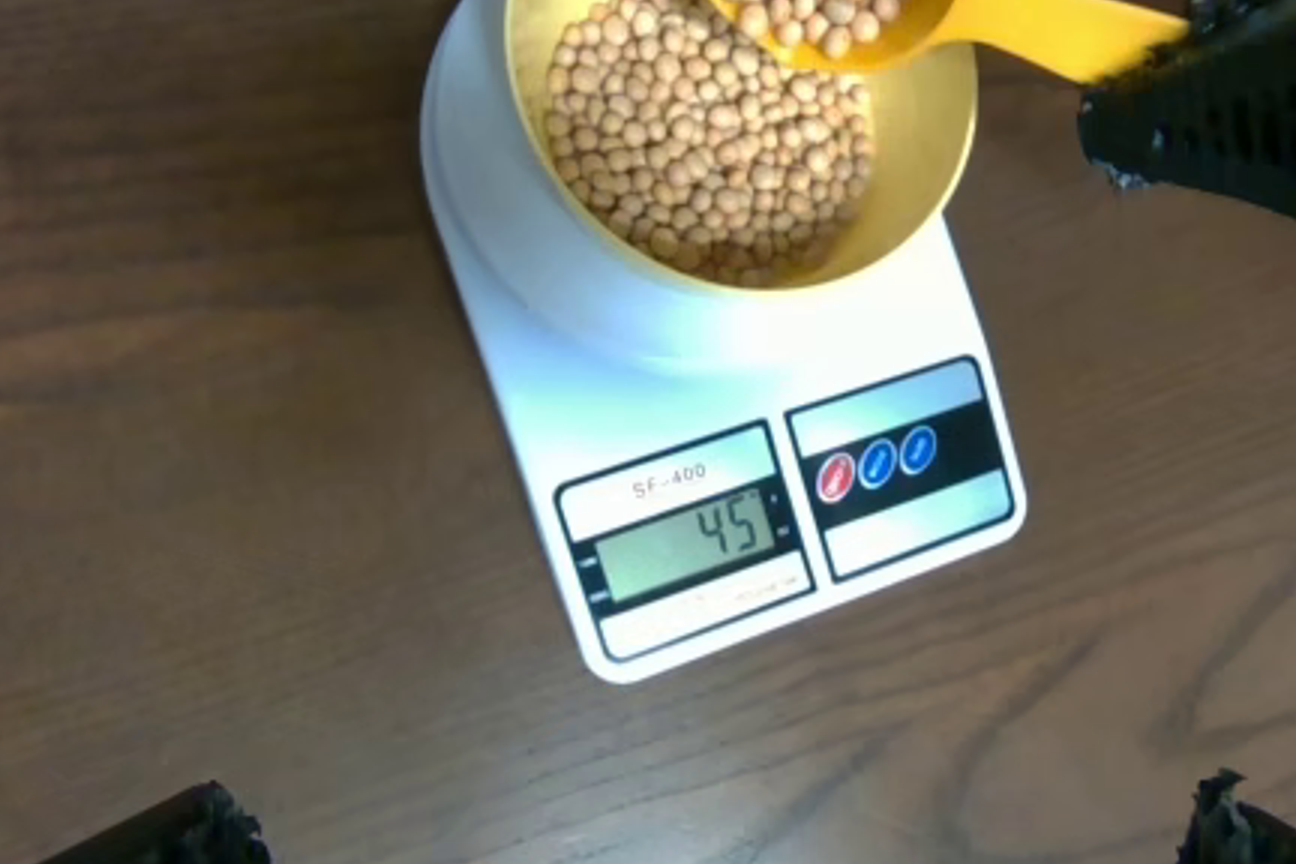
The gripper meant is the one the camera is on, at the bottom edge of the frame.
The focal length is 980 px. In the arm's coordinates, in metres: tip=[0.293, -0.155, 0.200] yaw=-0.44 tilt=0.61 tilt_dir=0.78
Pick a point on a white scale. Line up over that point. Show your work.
White scale: pixel (763, 472)
Going straight down, the gripper lands at: (561, 699)
Error right in the picture: about 0.056 m
Error up in the picture: about 0.068 m
Picture right, in the arm's axes = (cos(yaw), sin(yaw)) = (cos(-0.44), sin(-0.44)) = (0.905, -0.426)
Picture up, in the arm's axes = (-sin(yaw), cos(yaw)) = (0.426, 0.905)
Move = error right * picture right + error up * picture up = 0.056 * (0.905, -0.426) + 0.068 * (0.426, 0.905) = (0.080, 0.038) m
Target = tip + move = (0.293, -0.155) + (0.080, 0.038) = (0.373, -0.117) m
Length of the move = sqrt(0.080^2 + 0.038^2) = 0.089 m
Lined up already (within 0.02 m)? 0.089 >= 0.02, so no
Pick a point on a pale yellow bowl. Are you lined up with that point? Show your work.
Pale yellow bowl: pixel (922, 91)
Going straight down, the gripper lands at: (561, 699)
Error right in the picture: about 0.087 m
Error up in the picture: about 0.168 m
Picture right, in the arm's axes = (cos(yaw), sin(yaw)) = (cos(-0.44), sin(-0.44)) = (0.905, -0.426)
Picture up, in the arm's axes = (-sin(yaw), cos(yaw)) = (0.426, 0.905)
Move = error right * picture right + error up * picture up = 0.087 * (0.905, -0.426) + 0.168 * (0.426, 0.905) = (0.150, 0.115) m
Target = tip + move = (0.293, -0.155) + (0.150, 0.115) = (0.443, -0.040) m
Length of the move = sqrt(0.150^2 + 0.115^2) = 0.189 m
Lined up (within 0.02 m)? 0.189 >= 0.02, so no
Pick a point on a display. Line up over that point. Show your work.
Display: pixel (703, 538)
Going straight down, the gripper lands at: (561, 699)
Error right in the picture: about 0.039 m
Error up in the picture: about 0.048 m
Picture right, in the arm's axes = (cos(yaw), sin(yaw)) = (cos(-0.44), sin(-0.44)) = (0.905, -0.426)
Picture up, in the arm's axes = (-sin(yaw), cos(yaw)) = (0.426, 0.905)
Move = error right * picture right + error up * picture up = 0.039 * (0.905, -0.426) + 0.048 * (0.426, 0.905) = (0.056, 0.027) m
Target = tip + move = (0.293, -0.155) + (0.056, 0.027) = (0.349, -0.128) m
Length of the move = sqrt(0.056^2 + 0.027^2) = 0.062 m
Lined up already (within 0.02 m)? 0.062 >= 0.02, so no
